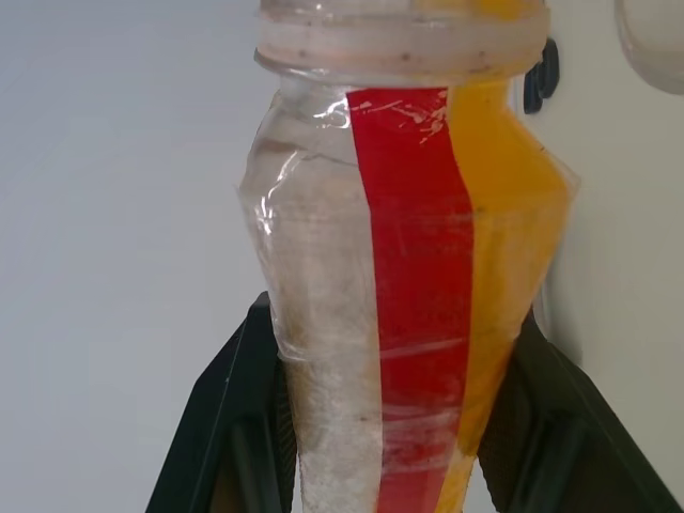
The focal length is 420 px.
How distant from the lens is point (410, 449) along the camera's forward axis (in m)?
0.068

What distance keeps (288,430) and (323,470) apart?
0.46 inches

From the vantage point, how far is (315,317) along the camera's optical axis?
0.062m

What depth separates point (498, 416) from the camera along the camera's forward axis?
0.068 m

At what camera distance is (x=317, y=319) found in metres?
0.062

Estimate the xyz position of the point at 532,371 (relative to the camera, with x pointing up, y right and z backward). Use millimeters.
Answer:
(-17, 28, -62)

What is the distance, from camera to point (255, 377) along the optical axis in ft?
0.206

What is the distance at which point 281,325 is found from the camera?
0.066 meters

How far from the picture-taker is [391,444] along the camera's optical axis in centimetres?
6.8

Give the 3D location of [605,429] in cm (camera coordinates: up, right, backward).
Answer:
(-2.5, 3.8, -6.0)

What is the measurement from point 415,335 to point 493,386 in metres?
0.017

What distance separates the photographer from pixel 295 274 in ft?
0.199

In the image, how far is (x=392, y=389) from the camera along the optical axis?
6.3cm

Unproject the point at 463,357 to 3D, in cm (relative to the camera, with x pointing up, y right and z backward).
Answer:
(-1.5, 1.7, -6.1)

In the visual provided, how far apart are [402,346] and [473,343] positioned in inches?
0.41
